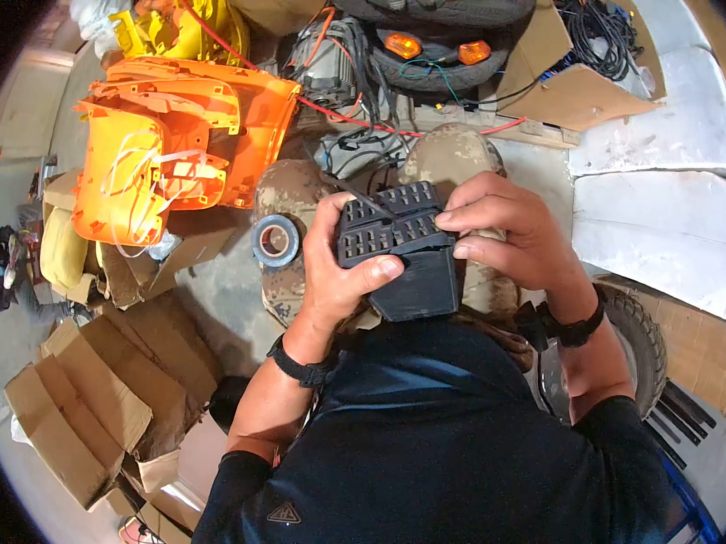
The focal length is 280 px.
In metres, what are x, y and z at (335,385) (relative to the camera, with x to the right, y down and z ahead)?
(-0.032, 0.127, 0.293)

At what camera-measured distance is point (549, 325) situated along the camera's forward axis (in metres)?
0.258

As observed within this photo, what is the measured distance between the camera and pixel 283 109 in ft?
1.790

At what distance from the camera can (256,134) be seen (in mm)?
564

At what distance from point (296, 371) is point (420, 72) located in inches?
22.57

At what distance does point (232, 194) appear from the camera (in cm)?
62.0

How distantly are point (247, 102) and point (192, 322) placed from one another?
83.6 centimetres

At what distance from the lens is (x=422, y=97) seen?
2.061 ft

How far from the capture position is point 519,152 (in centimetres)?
74.7

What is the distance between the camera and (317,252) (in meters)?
0.256

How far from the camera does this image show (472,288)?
38.0cm

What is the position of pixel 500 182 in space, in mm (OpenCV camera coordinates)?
(110, -73, 197)

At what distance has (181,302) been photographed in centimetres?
93.0

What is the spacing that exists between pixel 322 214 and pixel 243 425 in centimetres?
27.6

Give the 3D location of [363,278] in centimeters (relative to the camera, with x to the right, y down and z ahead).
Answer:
(0.0, 0.5, 22.6)

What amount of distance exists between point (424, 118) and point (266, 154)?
1.392 feet

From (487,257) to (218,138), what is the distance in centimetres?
57.2

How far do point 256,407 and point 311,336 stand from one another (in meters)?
0.124
